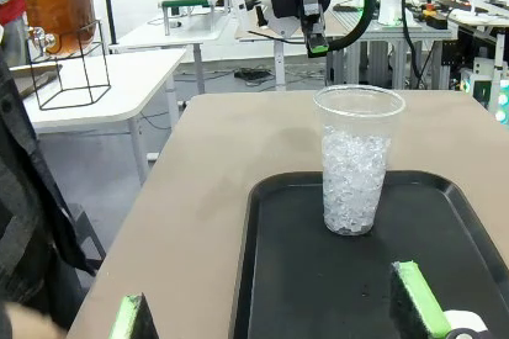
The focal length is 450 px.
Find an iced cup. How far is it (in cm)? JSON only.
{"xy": [361, 132], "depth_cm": 40.7}
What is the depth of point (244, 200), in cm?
55.6
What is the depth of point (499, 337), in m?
0.324
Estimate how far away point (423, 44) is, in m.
2.530
